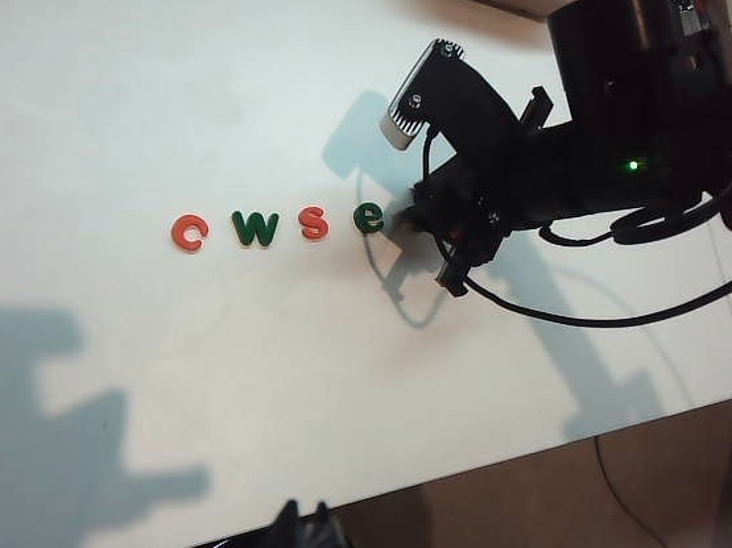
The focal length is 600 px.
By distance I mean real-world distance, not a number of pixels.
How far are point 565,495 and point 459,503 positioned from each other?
277 mm

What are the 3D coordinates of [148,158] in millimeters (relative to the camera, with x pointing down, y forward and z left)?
(-78, 409, 148)

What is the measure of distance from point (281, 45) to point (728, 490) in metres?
1.666

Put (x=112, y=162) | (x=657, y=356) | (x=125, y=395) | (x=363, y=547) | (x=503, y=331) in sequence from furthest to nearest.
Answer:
(x=363, y=547) → (x=657, y=356) → (x=503, y=331) → (x=112, y=162) → (x=125, y=395)

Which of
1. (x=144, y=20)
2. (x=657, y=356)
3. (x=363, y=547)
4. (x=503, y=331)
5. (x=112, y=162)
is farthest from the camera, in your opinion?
(x=363, y=547)

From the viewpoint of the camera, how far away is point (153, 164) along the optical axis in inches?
16.12

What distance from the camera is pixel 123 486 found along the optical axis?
360mm

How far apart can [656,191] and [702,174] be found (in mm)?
30

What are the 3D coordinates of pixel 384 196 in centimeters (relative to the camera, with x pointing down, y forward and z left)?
(-6.1, 47.1, -1.5)

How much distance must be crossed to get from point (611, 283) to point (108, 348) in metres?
0.417

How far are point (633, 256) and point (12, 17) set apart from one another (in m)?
0.528

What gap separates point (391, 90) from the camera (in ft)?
1.622

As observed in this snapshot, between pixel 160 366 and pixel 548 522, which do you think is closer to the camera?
pixel 160 366

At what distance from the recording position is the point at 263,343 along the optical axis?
1.345 feet

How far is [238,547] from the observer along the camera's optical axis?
1.248 feet

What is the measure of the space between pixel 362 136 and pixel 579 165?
0.198m

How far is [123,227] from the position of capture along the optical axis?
15.47 inches

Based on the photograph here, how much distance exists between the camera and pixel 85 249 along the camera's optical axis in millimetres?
381

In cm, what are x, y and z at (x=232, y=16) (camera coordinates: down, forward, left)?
(-19.4, 45.5, 10.0)

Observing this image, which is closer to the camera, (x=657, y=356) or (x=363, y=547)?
(x=657, y=356)

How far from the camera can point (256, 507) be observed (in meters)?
0.385

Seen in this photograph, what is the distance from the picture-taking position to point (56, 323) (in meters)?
0.366

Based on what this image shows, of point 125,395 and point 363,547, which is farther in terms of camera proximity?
point 363,547
